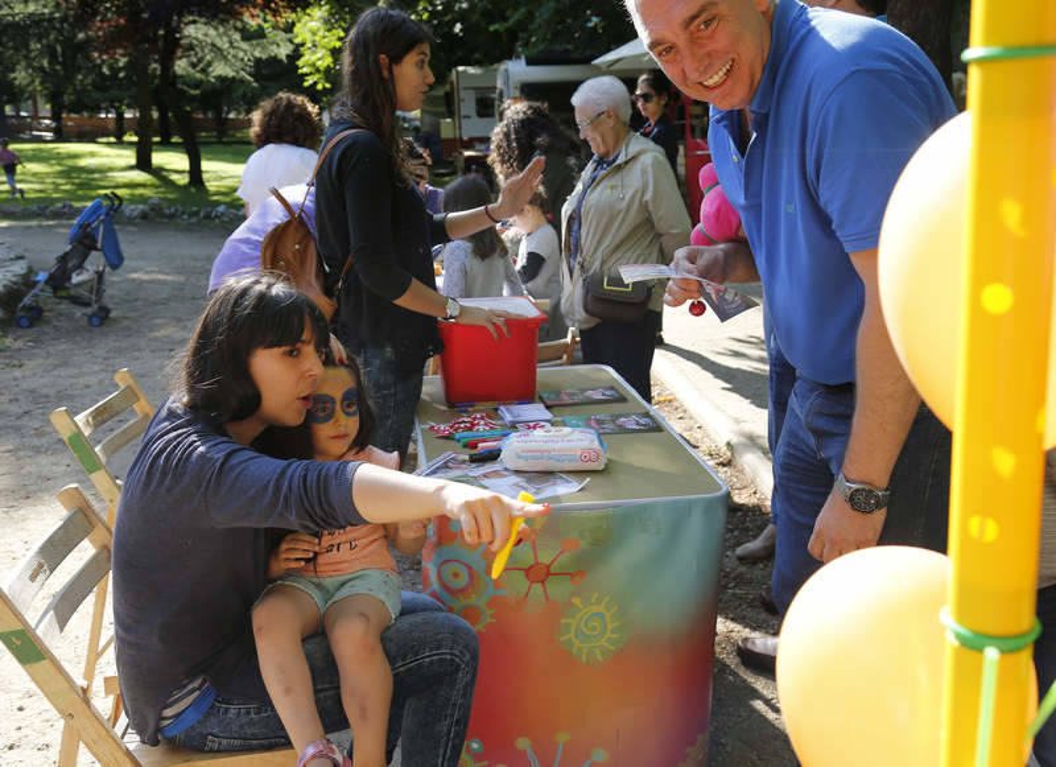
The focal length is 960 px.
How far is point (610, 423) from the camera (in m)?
2.705
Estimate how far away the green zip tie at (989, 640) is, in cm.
71.0
